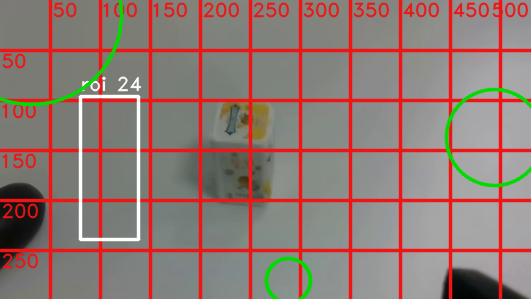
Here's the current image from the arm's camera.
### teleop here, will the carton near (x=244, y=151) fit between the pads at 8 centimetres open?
yes

